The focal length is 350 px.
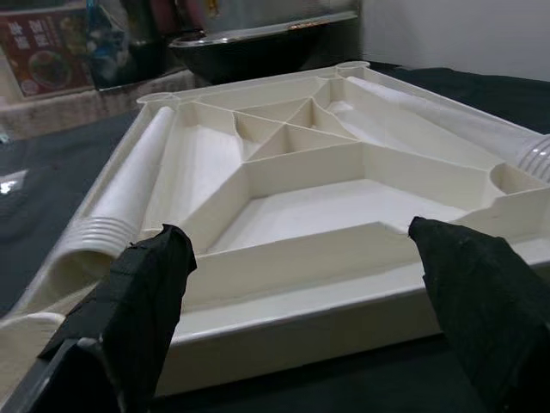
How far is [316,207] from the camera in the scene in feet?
0.796

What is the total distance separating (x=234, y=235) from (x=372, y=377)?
117 mm

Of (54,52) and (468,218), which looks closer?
(468,218)

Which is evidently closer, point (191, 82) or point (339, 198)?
point (339, 198)

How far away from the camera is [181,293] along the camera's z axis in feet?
0.308

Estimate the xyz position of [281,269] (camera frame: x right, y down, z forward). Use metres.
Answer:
(0.001, 0.028, 0.152)

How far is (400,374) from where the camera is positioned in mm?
139

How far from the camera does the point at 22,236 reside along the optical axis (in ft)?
0.885

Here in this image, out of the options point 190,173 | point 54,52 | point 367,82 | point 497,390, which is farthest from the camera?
point 54,52

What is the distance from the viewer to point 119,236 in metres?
0.170

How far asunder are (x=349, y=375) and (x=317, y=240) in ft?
0.182

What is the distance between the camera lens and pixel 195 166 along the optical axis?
32.5 cm

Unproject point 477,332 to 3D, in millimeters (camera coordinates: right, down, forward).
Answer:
(40, 26, 71)

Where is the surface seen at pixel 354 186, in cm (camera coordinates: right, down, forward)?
(5.6, -1.3, 26.2)

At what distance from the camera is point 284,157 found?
26.1cm

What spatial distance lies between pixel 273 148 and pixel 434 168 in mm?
132

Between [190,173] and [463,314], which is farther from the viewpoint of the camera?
[190,173]

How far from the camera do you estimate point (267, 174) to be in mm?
262

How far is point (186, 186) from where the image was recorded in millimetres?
291

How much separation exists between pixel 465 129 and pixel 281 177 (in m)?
0.136

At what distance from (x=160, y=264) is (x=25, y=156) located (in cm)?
49.3

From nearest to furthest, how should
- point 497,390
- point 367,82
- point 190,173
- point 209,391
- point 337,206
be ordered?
point 497,390, point 209,391, point 337,206, point 190,173, point 367,82

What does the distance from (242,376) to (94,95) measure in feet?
2.997
